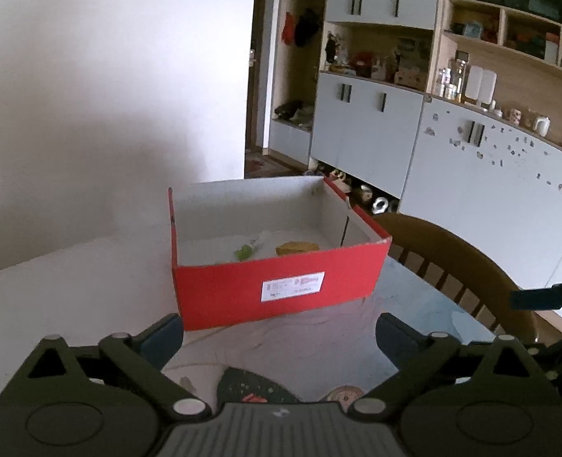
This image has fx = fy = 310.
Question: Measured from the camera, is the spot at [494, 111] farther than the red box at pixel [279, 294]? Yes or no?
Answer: Yes

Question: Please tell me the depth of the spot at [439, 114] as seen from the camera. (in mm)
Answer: That's 1630 mm.

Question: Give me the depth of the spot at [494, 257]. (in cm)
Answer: Around 158.1 cm.

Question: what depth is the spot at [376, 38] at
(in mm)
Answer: The camera is 2071 mm from the spot at [376, 38].

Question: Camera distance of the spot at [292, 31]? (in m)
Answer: Approximately 2.519 m.

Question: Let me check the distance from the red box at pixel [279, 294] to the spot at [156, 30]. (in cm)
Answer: They're about 102.3 cm apart.

